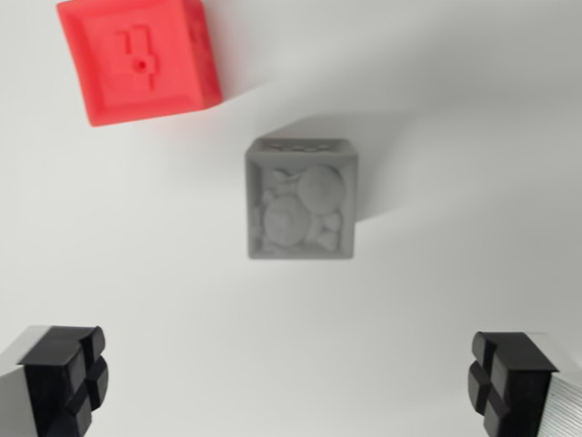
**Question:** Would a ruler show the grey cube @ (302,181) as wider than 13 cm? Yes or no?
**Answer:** No.

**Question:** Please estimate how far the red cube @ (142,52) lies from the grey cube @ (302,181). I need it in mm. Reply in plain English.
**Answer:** Measured in 3D, the distance from the red cube @ (142,52) to the grey cube @ (302,181) is 93 mm.

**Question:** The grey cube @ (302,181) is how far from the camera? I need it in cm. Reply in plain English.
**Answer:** The grey cube @ (302,181) has a depth from the camera of 22.3 cm.

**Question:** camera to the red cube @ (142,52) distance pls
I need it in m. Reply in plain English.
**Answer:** The estimated depth of the red cube @ (142,52) from the camera is 0.208 m.

